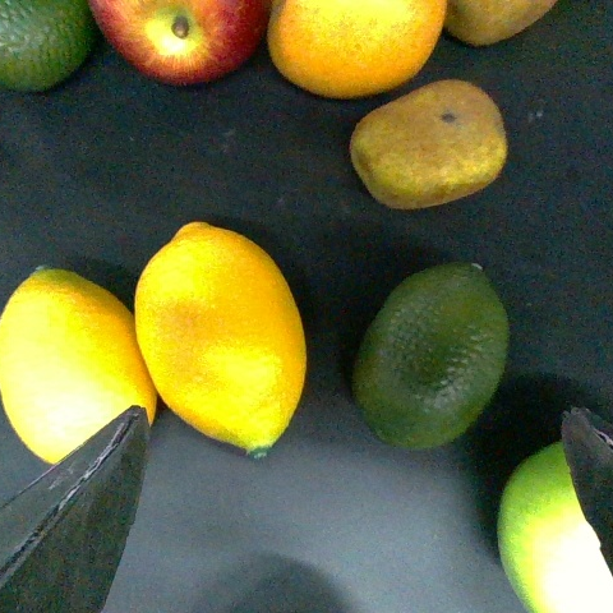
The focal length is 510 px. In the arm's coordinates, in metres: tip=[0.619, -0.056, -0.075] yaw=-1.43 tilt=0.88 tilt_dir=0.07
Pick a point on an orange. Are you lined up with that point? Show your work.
Orange: at (355, 38)
Spot straight below the gripper: (297, 467)
Error right in the picture ≈ 0.017 m
Error up in the picture ≈ 0.181 m
Picture right, in the arm's axes = (cos(yaw), sin(yaw)) = (cos(-1.43), sin(-1.43)) = (0.140, -0.990)
Picture up, in the arm's axes = (-sin(yaw), cos(yaw)) = (0.990, 0.140)
Move = error right × picture right + error up × picture up = 0.017 × (0.140, -0.990) + 0.181 × (0.990, 0.140) = (0.182, 0.009) m
Target = tip + move = (0.619, -0.056) + (0.182, 0.009) = (0.801, -0.047) m
Length of the move = √(0.182² + 0.009²) = 0.182 m
Lined up (within 0.02 m)? 0.182 ≥ 0.02, so no
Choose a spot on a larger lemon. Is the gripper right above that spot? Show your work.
Larger lemon: at (219, 335)
Spot straight below the gripper: (297, 467)
Error right in the picture ≈ -0.034 m
Error up in the picture ≈ 0.043 m
Picture right, in the arm's axes = (cos(yaw), sin(yaw)) = (cos(-1.43), sin(-1.43)) = (0.140, -0.990)
Picture up, in the arm's axes = (-sin(yaw), cos(yaw)) = (0.990, 0.140)
Move = error right × picture right + error up × picture up = -0.034 × (0.140, -0.990) + 0.043 × (0.990, 0.140) = (0.038, 0.040) m
Target = tip + move = (0.619, -0.056) + (0.038, 0.040) = (0.657, -0.016) m
Length of the move = √(0.038² + 0.040²) = 0.055 m
Lined up (within 0.02 m)? 0.055 ≥ 0.02, so no
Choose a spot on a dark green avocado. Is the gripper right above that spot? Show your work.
Dark green avocado: at (432, 354)
Spot straight below the gripper: (297, 467)
Error right in the picture ≈ 0.046 m
Error up in the picture ≈ 0.038 m
Picture right, in the arm's axes = (cos(yaw), sin(yaw)) = (cos(-1.43), sin(-1.43)) = (0.140, -0.990)
Picture up, in the arm's axes = (-sin(yaw), cos(yaw)) = (0.990, 0.140)
Move = error right × picture right + error up × picture up = 0.046 × (0.140, -0.990) + 0.038 × (0.990, 0.140) = (0.044, -0.040) m
Target = tip + move = (0.619, -0.056) + (0.044, -0.040) = (0.663, -0.096) m
Length of the move = √(0.044² + (-0.040)²) = 0.059 m
Lined up (within 0.02 m)? 0.059 ≥ 0.02, so no
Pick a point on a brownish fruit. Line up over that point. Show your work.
Brownish fruit: at (428, 143)
Spot straight below the gripper: (297, 467)
Error right in the picture ≈ 0.050 m
Error up in the picture ≈ 0.132 m
Picture right, in the arm's axes = (cos(yaw), sin(yaw)) = (cos(-1.43), sin(-1.43)) = (0.140, -0.990)
Picture up, in the arm's axes = (-sin(yaw), cos(yaw)) = (0.990, 0.140)
Move = error right × picture right + error up × picture up = 0.050 × (0.140, -0.990) + 0.132 × (0.990, 0.140) = (0.138, -0.031) m
Target = tip + move = (0.619, -0.056) + (0.138, -0.031) = (0.757, -0.087) m
Length of the move = √(0.138² + (-0.031)²) = 0.141 m
Lined up already (within 0.02 m)? 0.141 ≥ 0.02, so no
